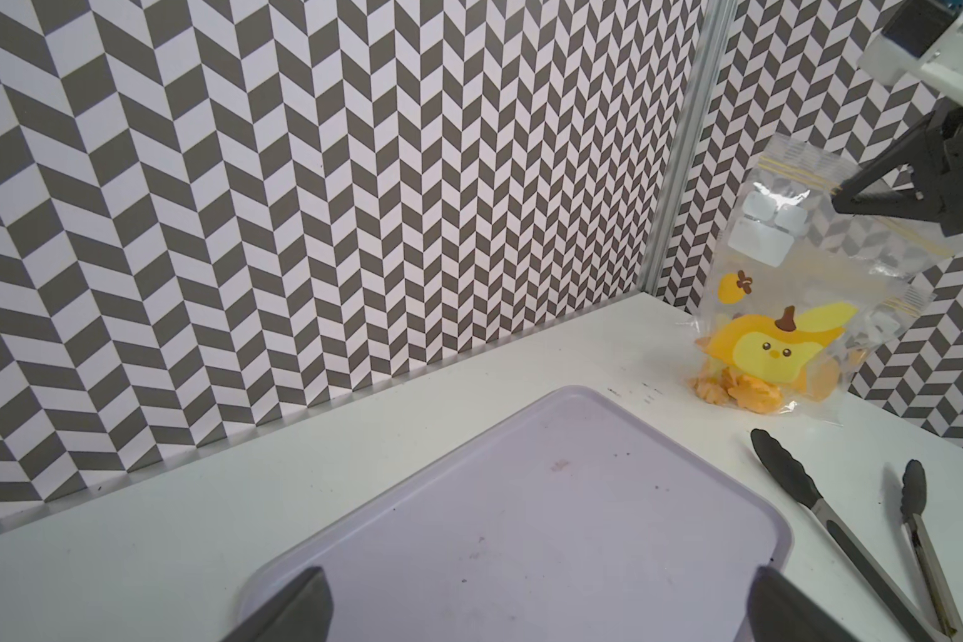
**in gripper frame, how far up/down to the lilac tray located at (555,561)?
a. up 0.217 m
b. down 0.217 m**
b. down 0.217 m

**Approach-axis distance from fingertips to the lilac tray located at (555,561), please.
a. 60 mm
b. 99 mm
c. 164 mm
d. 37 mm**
c. 164 mm

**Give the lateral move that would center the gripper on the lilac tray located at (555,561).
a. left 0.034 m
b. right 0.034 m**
b. right 0.034 m

